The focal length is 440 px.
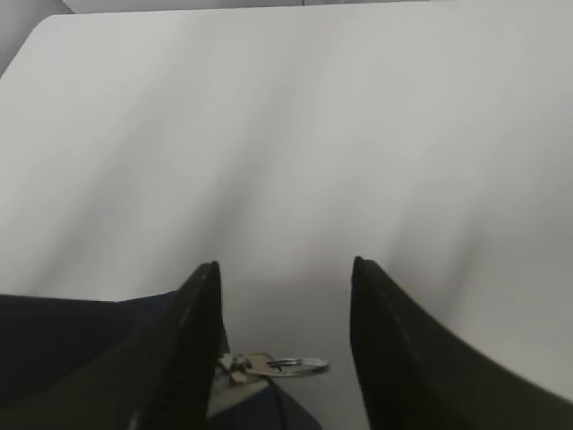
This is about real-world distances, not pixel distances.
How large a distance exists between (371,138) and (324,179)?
4.4cm

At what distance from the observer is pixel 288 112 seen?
1.176 ft

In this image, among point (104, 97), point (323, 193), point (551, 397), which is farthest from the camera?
point (104, 97)

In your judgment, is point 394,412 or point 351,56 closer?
point 394,412

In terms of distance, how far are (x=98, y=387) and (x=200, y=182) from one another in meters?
0.310

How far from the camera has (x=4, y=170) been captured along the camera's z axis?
0.508m

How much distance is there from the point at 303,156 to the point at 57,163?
0.950ft

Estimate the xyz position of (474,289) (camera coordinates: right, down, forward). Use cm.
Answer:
(10.2, 5.1, 24.3)

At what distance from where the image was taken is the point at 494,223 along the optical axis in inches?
9.95

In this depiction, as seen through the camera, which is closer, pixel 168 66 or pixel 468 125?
pixel 468 125

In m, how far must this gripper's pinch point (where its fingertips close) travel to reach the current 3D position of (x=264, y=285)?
0.182

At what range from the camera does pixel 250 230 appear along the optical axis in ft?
1.068

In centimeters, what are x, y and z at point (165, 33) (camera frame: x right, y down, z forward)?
(-13.6, -18.1, 48.7)

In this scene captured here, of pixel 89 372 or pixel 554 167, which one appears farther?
pixel 554 167

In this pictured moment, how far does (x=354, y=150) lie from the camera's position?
315 mm

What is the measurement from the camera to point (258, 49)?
16.05 inches

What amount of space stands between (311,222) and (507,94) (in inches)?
5.94

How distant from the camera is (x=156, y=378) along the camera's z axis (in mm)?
68

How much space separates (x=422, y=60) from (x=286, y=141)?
117mm

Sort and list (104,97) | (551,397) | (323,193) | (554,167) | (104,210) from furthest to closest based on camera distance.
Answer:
(104,97) → (104,210) → (323,193) → (554,167) → (551,397)

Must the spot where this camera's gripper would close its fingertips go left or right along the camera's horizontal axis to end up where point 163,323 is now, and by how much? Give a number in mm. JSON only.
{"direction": "left", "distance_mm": 23}

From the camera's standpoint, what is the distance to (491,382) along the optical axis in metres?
0.066

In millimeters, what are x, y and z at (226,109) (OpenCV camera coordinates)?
(-56, -79, 393)

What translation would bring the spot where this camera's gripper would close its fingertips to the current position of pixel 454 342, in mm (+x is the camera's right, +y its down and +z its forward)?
(31, 1, -42)

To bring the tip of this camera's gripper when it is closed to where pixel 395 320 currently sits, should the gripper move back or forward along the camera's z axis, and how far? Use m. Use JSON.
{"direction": "back", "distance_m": 0.034}

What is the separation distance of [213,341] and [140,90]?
0.406 m

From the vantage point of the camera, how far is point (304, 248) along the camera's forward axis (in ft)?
0.982
